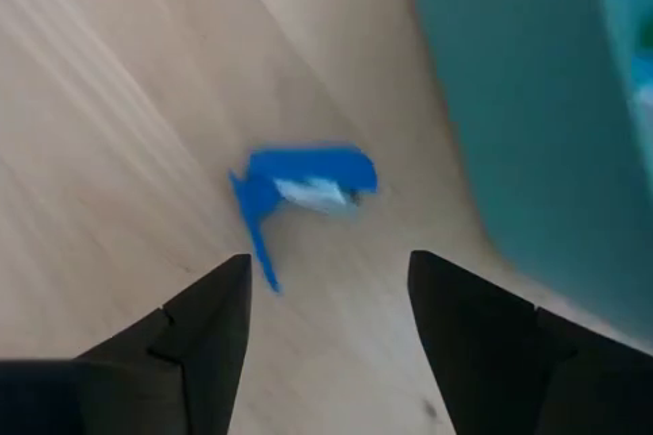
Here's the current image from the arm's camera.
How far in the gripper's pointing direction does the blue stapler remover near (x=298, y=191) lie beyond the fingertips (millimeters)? 29mm
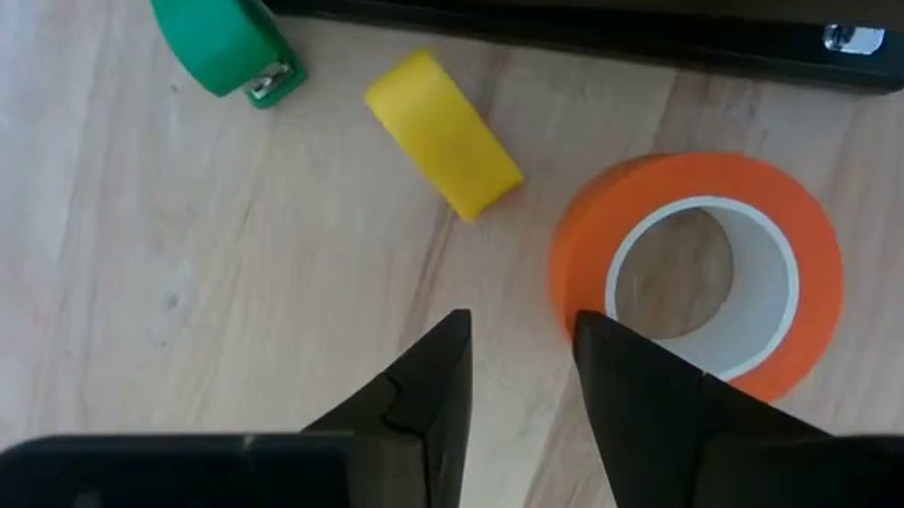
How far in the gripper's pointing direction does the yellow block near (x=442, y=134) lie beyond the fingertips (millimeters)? 9mm
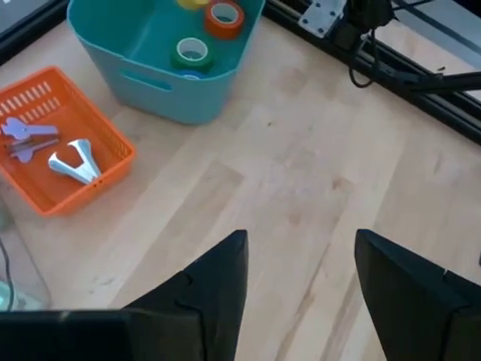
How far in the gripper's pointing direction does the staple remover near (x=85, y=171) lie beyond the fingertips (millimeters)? 259mm
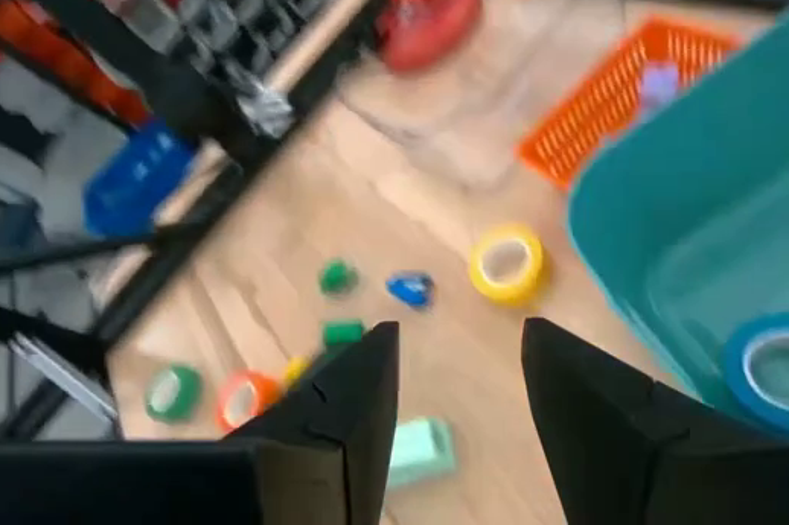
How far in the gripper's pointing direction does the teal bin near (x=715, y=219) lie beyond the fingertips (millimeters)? 229mm
